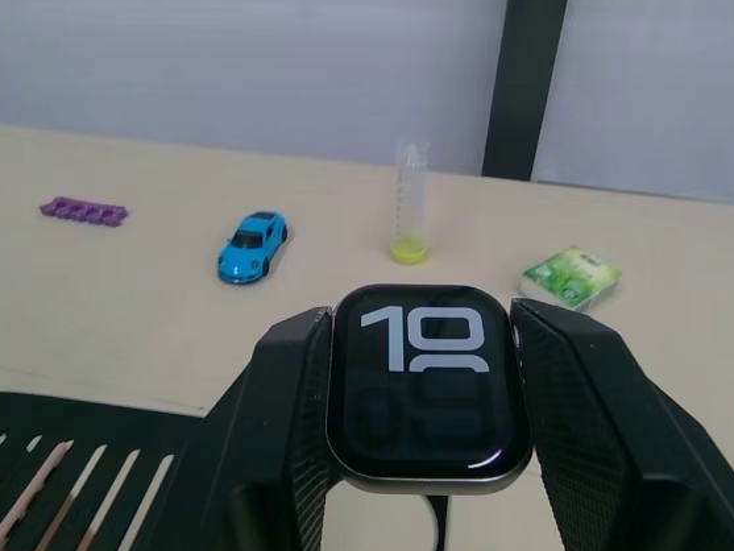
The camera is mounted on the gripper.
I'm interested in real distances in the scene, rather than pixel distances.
how far point column 13, row 521 from point column 77, row 501
Reply in plain English.

The distance is about 0.034 m.

What's the distance to point column 605, row 166 from the camera position? Reply in plain English.

0.786 m from the camera.

Depth estimate for point column 13, row 521, please. Reply in plain English.

0.134 m, roughly.

